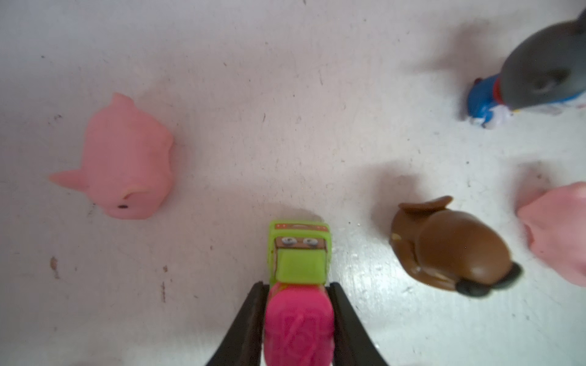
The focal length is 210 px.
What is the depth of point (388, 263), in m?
0.106
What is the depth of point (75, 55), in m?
0.102
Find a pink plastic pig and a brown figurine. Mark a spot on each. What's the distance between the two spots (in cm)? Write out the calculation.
Pink plastic pig: at (123, 176), depth ≈ 8.1 cm
Brown figurine: at (452, 253), depth ≈ 6.9 cm
Gap across the image ≈ 12.4 cm
Depth gap = 8.1 - 6.9 = 1.2 cm
Distance = sqrt(gap across the image^2 + depth gap^2) = sqrt(12.4^2 + 1.2^2) = 12.5 cm
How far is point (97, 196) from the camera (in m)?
0.081
